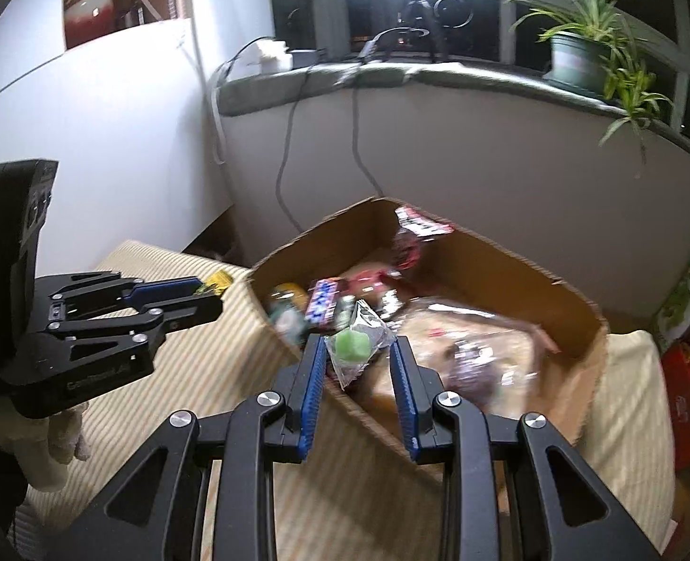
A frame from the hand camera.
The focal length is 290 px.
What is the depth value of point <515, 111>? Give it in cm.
33.4 cm
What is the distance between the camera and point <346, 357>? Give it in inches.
4.6 in
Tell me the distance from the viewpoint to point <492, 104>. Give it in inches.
13.5 in
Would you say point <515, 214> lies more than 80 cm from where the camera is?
no
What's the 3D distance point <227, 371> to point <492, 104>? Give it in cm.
49.1 cm
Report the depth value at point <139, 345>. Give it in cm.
9.7 cm
